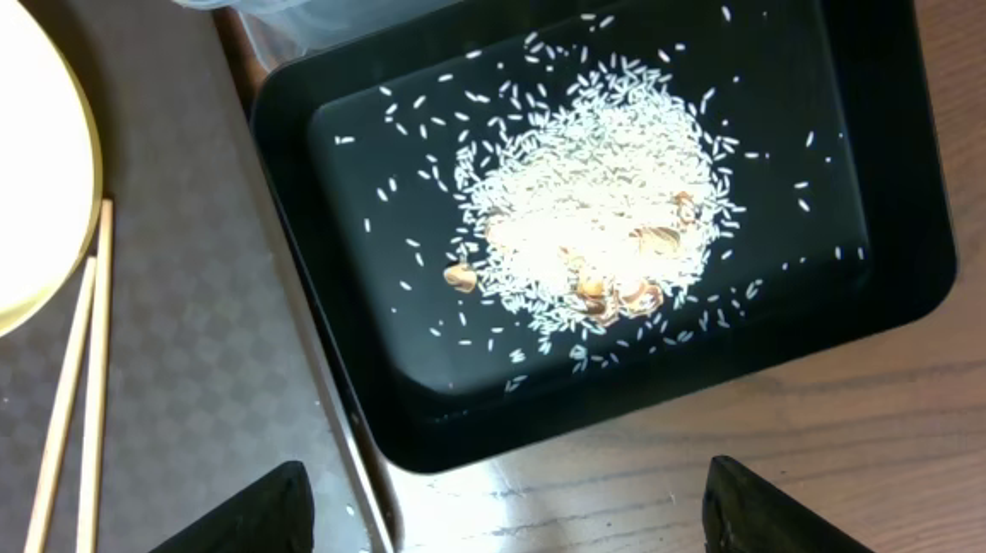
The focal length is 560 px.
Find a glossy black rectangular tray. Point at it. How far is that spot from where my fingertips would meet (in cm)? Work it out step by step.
Where the fingertips would meet: at (495, 508), depth ≈ 9.5 cm
Glossy black rectangular tray: at (879, 291), depth ≈ 27.7 cm
Forward = object depth - fingertip depth = 27.7 - 9.5 = 18.2 cm
Right of the fingertips ≈ 19.3 cm
Down from the fingertips ≈ -4.2 cm
Distance = √(forward² + right² + down²) = √(18.2² + 19.3² + (-4.2)²) = 26.9 cm
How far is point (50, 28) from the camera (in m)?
0.25
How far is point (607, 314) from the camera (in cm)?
27.7
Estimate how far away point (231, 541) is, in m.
0.07
